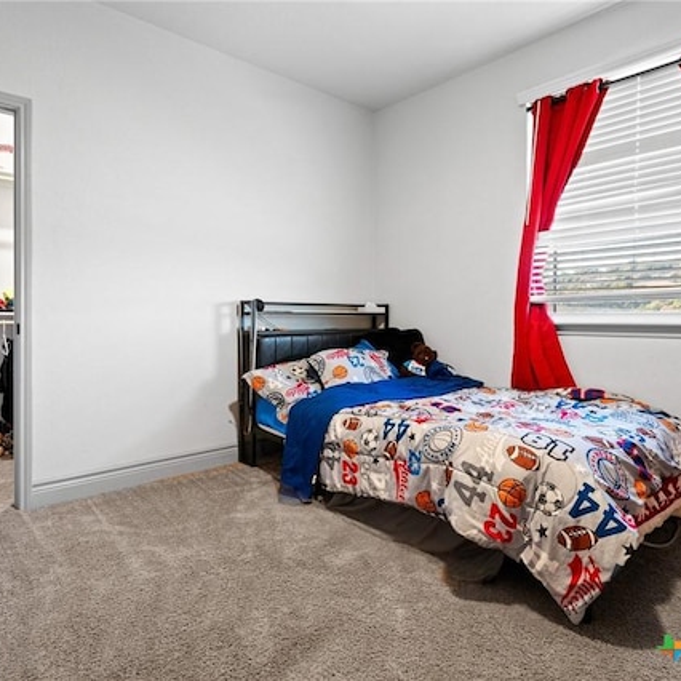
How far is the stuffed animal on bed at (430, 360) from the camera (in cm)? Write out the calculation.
Edges: (400, 368), (453, 369)
Actual size ≈ 37.0 cm
Size in the image = √((453 - 400)² + (369 - 368)²) = 53 px
Focal length ≈ 490 px
Depth = focal length × actual size / size in the image = 490 × 37.0 / 53 = 342.1 cm
